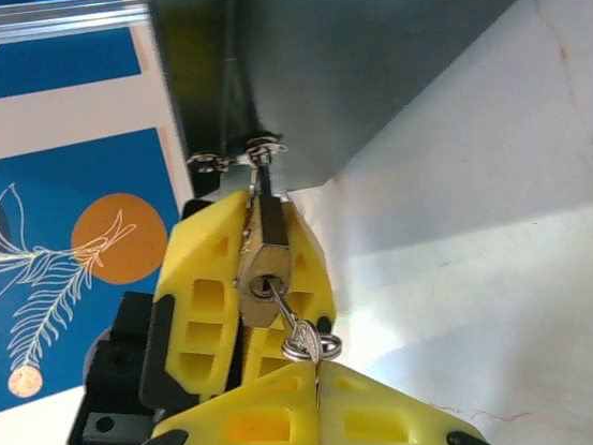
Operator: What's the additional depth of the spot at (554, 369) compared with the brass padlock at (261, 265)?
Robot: 22 millimeters
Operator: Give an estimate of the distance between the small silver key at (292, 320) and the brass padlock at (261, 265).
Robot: 23 millimeters
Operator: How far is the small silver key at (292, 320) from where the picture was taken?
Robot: 121 millimeters
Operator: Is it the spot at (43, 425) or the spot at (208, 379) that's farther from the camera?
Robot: The spot at (43, 425)
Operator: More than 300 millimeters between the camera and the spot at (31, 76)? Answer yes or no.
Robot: Yes
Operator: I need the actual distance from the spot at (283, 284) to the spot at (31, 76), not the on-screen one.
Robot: 856 millimeters
